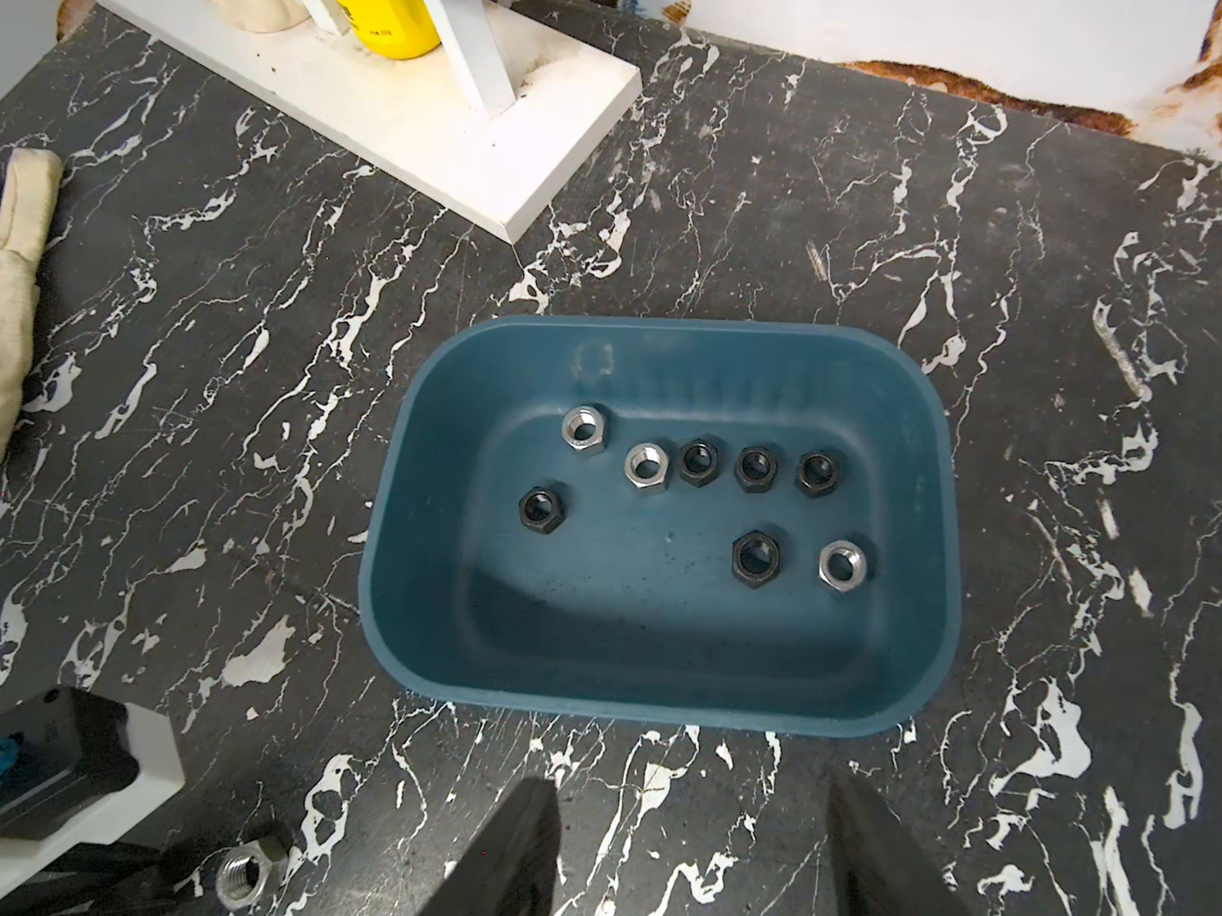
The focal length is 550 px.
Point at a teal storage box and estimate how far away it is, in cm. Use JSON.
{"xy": [656, 681], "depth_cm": 27.0}
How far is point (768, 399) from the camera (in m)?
0.297
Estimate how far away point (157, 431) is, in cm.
33.7
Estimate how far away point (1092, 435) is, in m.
0.297
